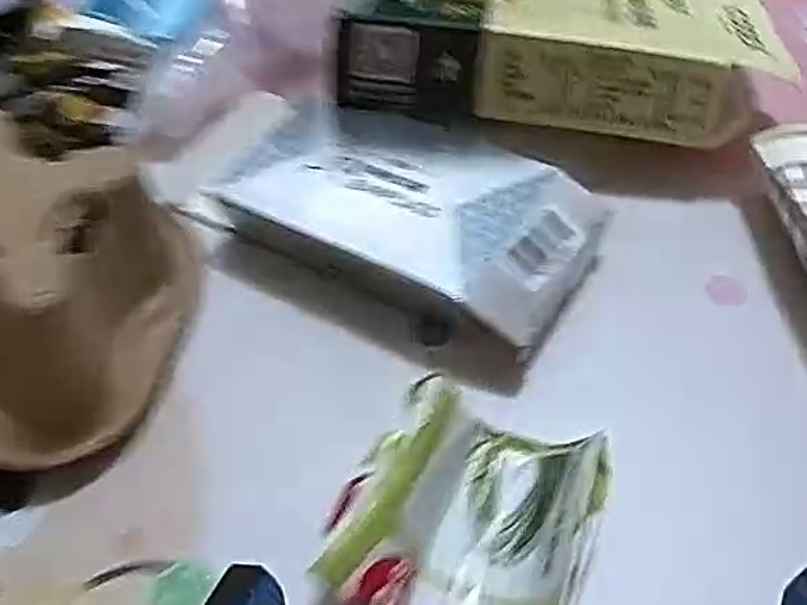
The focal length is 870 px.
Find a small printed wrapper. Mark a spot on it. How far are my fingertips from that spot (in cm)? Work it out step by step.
Where the fingertips would meet: pixel (521, 583), depth: about 13.1 cm
Small printed wrapper: pixel (458, 535), depth: about 20.0 cm
Ahead = object depth - fingertip depth = 20.0 - 13.1 = 6.9 cm
Right of the fingertips: about -1.5 cm
Down from the fingertips: about 0.7 cm
Straight-line distance = sqrt(ahead^2 + right^2 + down^2) = sqrt(6.9^2 + (-1.5)^2 + 0.7^2) = 7.1 cm
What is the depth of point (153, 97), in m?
0.267
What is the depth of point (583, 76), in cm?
25.6
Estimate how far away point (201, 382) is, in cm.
22.4
